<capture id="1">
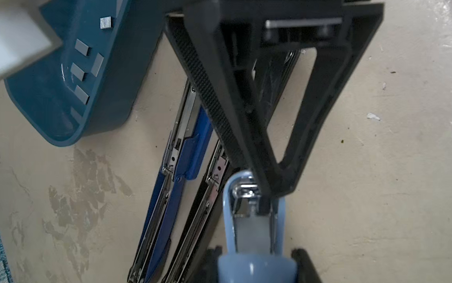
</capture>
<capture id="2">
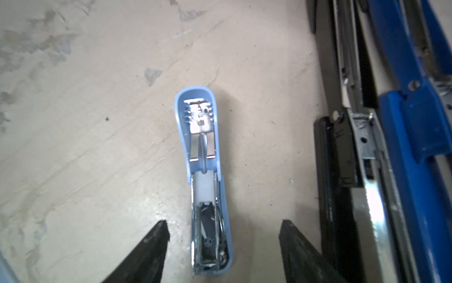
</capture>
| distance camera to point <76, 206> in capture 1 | 40.6 cm |
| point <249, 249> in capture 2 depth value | 11.8 cm |
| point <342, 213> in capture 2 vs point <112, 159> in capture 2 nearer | point <342, 213> in capture 2 |
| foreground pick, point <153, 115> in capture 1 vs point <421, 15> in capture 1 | point <421, 15> in capture 1 |
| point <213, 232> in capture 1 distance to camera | 28.6 cm |
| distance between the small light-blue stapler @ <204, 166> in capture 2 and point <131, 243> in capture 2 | 7.7 cm |
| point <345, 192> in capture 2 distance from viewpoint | 10.4 cm |
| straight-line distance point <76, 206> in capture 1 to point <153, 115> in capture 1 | 19.1 cm |
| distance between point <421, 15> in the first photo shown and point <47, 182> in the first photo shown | 50.8 cm |
